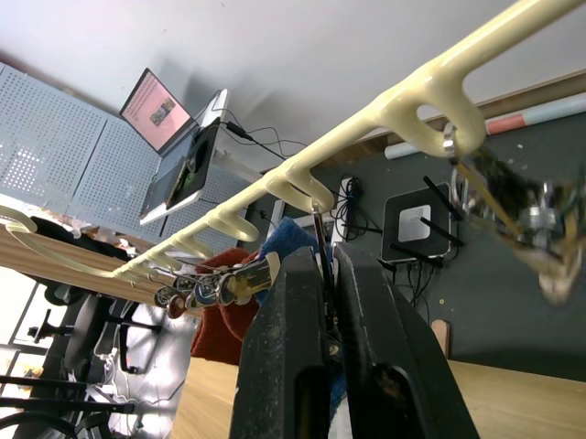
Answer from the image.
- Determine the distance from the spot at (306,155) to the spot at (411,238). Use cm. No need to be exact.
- About 100 cm.
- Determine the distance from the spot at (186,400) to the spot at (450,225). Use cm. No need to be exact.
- About 76 cm.
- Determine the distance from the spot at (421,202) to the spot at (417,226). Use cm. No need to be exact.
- About 8 cm.
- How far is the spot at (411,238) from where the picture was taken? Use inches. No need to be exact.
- About 41 in.
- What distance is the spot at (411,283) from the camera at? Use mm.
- About 1013 mm.
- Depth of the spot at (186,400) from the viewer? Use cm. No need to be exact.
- About 60 cm.
